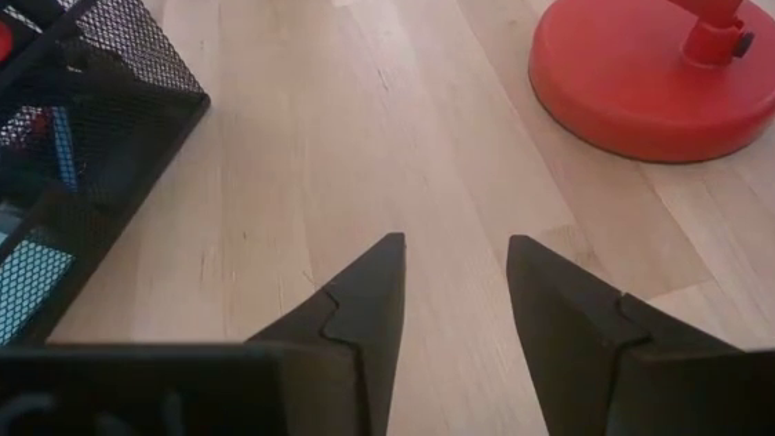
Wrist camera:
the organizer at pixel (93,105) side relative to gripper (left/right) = left
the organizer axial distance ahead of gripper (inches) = 6
